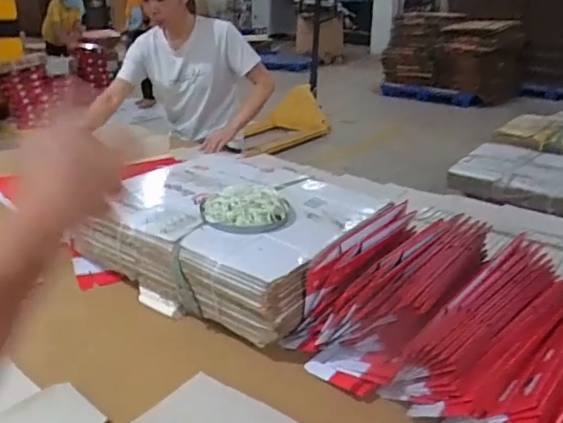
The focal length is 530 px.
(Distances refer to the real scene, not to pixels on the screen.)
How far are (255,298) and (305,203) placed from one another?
1.019 ft

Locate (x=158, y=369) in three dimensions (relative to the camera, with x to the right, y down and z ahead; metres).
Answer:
(-0.201, 0.258, 0.865)

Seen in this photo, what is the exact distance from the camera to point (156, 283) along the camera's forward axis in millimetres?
966

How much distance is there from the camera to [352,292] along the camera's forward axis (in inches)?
31.51

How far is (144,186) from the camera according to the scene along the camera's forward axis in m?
1.10

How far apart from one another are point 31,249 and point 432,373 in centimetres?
58.0

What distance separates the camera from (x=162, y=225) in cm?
95.0

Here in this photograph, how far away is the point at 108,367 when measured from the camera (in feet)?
2.84

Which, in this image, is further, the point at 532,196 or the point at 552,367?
the point at 532,196

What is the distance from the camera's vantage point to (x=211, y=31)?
1916 mm

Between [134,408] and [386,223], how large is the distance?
543mm

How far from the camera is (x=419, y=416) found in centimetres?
73.5

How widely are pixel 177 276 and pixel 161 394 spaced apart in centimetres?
19.3

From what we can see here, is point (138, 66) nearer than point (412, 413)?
No

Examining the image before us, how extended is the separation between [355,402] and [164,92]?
1.52 meters

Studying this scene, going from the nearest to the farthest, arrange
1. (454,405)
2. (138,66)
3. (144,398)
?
1. (454,405)
2. (144,398)
3. (138,66)

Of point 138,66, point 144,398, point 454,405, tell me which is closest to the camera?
point 454,405

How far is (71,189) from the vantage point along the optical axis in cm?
32.3

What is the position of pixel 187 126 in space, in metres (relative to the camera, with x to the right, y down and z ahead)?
(-0.376, -0.339, 2.131)

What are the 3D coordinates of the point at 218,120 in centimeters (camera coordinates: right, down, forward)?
(-25.3, -36.5, 212.6)

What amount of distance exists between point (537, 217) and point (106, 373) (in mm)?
1062

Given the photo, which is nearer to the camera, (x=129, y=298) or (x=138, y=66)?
(x=129, y=298)

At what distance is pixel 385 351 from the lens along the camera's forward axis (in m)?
0.79
